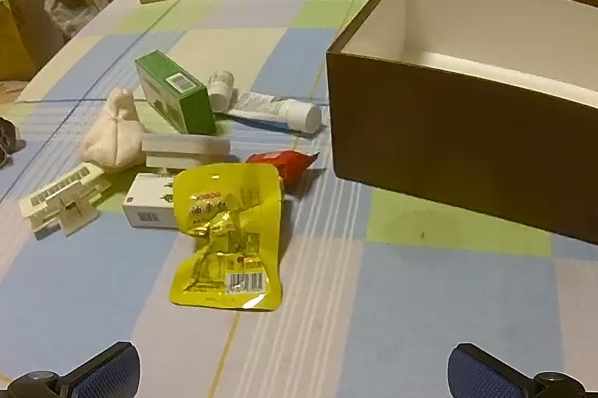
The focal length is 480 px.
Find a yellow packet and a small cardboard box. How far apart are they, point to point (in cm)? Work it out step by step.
Yellow packet: at (225, 205), depth ≈ 34.1 cm
Small cardboard box: at (540, 105), depth ≈ 26.9 cm
Gap in the image plane ≈ 21.6 cm
Depth gap = 34.1 − 26.9 = 7.2 cm
Total distance = √(gap in the image plane² + depth gap²) = √(21.6² + 7.2²) = 22.8 cm
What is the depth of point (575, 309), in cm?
29.6
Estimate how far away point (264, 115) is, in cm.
45.1
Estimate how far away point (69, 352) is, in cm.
31.3
